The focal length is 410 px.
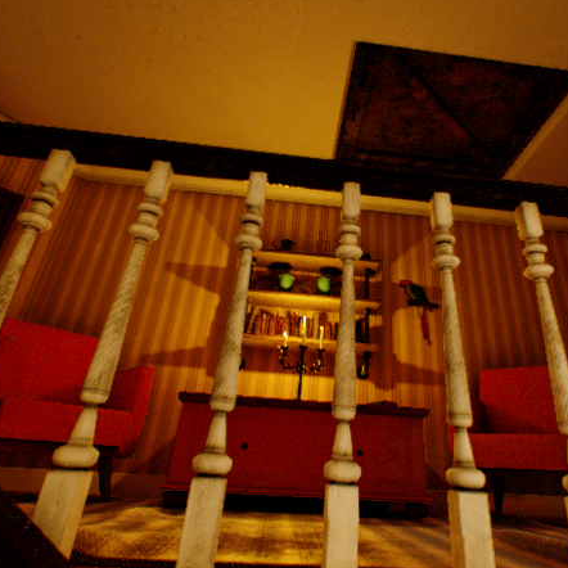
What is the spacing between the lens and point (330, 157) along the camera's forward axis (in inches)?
168

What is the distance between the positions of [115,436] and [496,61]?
3868 mm

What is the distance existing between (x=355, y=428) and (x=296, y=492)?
523mm

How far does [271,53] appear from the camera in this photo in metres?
3.21

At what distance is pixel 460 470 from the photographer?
43.1 inches

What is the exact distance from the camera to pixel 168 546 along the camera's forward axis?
4.63ft

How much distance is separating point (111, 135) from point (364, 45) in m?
2.57

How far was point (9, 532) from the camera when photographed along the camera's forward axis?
0.83 meters

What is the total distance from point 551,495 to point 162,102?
5022 millimetres

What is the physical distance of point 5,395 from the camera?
3.15 metres

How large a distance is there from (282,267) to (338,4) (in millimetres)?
2463

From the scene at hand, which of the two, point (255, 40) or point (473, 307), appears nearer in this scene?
point (255, 40)

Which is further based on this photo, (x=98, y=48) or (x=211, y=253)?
(x=211, y=253)

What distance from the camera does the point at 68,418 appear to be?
2701 mm

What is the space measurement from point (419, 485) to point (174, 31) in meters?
3.70

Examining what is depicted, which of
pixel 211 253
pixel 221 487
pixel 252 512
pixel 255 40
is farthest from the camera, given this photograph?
pixel 211 253

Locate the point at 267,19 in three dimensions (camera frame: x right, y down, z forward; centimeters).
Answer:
(-11, -198, 295)

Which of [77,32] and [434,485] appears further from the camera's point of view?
[434,485]

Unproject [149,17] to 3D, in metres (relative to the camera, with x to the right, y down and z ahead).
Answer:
(-1.00, -2.02, 3.08)

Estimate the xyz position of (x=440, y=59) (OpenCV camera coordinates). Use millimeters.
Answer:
(1318, -1894, 3198)

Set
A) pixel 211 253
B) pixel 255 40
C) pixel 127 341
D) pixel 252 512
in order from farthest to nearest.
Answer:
pixel 211 253, pixel 127 341, pixel 255 40, pixel 252 512

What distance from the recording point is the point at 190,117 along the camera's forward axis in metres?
3.99

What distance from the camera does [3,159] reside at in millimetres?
4308
